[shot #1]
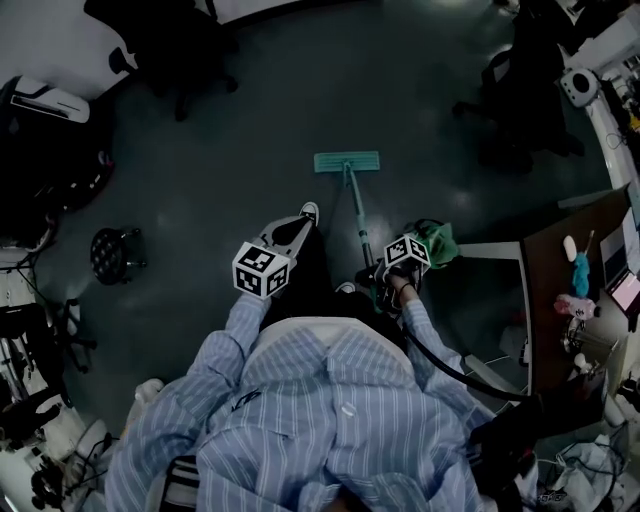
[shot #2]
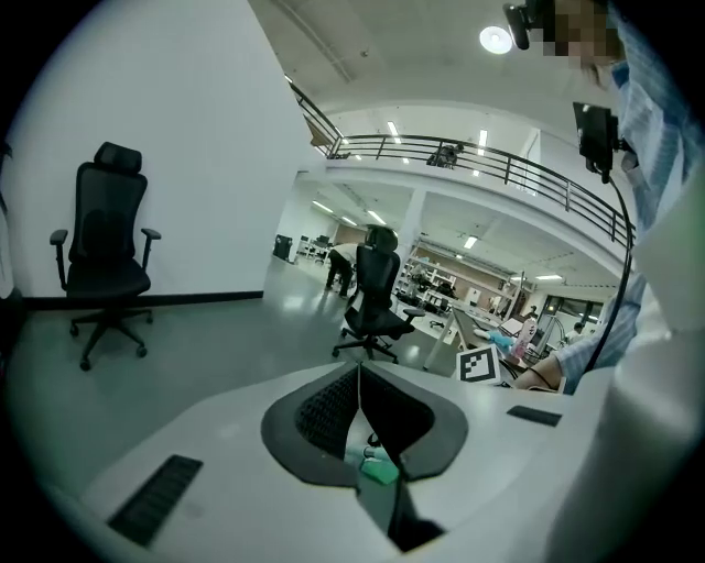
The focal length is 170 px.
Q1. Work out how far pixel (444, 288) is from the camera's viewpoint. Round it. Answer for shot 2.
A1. Roughly 273 centimetres.

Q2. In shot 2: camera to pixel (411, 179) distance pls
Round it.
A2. Roughly 279 centimetres.

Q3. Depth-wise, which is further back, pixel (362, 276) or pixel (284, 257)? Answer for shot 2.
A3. Pixel (284, 257).

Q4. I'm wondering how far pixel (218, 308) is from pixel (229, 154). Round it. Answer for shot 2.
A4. Roughly 144 centimetres.

